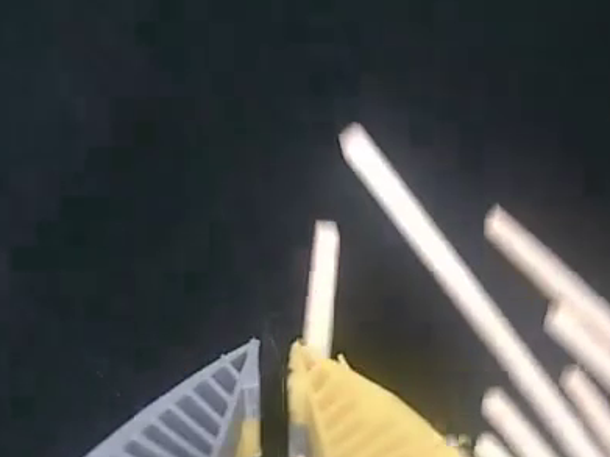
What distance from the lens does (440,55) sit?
0.151m

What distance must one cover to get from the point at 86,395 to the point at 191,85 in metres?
0.070

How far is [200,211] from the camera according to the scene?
0.496 ft

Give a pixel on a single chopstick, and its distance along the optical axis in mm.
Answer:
[322,267], 155 mm

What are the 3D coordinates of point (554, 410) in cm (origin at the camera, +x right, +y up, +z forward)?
(5.9, -4.3, 16.5)

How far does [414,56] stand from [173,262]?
0.067m

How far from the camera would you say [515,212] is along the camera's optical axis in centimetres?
15.7

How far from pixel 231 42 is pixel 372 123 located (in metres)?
0.033

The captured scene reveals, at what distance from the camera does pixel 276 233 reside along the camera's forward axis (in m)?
0.153

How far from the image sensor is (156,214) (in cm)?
15.1

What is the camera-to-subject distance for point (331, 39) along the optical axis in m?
0.148

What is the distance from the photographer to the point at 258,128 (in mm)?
150

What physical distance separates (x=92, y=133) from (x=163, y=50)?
0.022m

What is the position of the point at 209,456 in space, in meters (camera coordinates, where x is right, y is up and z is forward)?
(-0.014, -0.033, 0.101)

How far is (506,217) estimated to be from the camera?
15.7cm
